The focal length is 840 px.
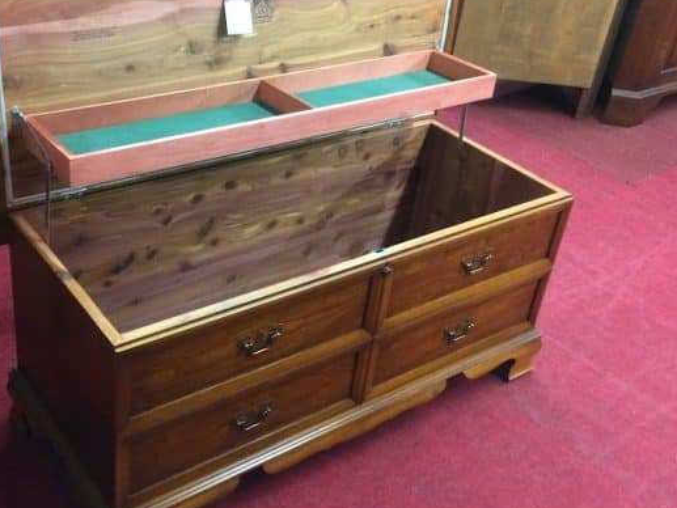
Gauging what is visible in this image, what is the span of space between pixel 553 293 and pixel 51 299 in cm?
157

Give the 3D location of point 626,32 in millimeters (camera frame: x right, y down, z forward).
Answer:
(1247, -964, 3689)

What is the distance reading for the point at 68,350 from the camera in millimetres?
1494

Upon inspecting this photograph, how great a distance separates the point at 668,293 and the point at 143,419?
5.90ft

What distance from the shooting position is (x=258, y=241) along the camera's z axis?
81.1 inches

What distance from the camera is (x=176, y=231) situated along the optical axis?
1.86 m

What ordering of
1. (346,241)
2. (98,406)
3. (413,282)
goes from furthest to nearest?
(346,241), (413,282), (98,406)

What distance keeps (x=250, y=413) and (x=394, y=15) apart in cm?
101

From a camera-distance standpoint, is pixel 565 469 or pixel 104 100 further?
pixel 565 469

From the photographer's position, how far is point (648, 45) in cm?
366

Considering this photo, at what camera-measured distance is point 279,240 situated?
2104 mm

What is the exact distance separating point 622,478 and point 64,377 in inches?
48.8

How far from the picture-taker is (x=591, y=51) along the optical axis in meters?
3.64

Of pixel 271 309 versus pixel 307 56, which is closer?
pixel 271 309

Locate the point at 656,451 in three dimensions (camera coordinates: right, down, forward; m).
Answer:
(0.74, 0.46, 2.03)

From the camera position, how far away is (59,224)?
5.40 feet

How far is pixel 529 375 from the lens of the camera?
2.21 metres

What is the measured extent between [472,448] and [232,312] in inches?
30.7

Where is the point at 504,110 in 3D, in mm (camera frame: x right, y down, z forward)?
(750, -649, 3826)

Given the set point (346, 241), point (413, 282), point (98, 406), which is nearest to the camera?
point (98, 406)

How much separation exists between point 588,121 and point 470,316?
7.04 feet

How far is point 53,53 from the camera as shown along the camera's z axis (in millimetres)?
1480

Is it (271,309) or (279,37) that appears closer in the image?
(271,309)
